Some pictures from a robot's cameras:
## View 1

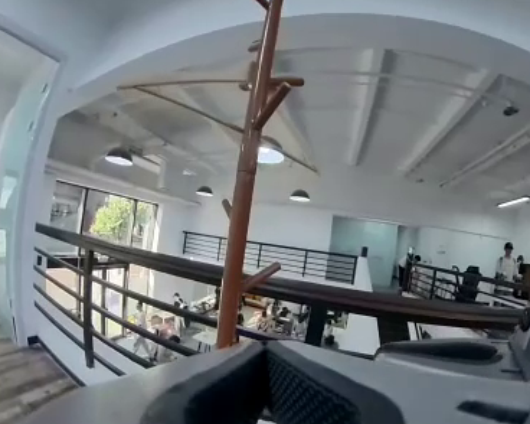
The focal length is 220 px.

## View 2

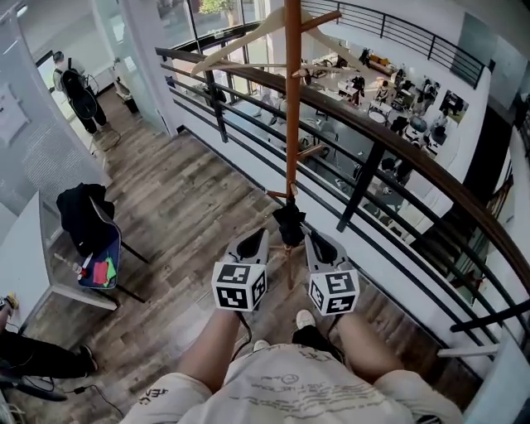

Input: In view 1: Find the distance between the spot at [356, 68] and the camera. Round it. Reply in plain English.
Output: 9 feet.
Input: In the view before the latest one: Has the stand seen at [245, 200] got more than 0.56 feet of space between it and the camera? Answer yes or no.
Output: yes
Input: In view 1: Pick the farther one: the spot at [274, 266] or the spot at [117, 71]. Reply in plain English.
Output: The spot at [117, 71], by depth.
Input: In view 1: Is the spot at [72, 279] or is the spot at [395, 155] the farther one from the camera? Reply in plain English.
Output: Farther: the spot at [395, 155]
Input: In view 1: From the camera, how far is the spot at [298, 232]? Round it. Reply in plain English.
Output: Around 20 feet.
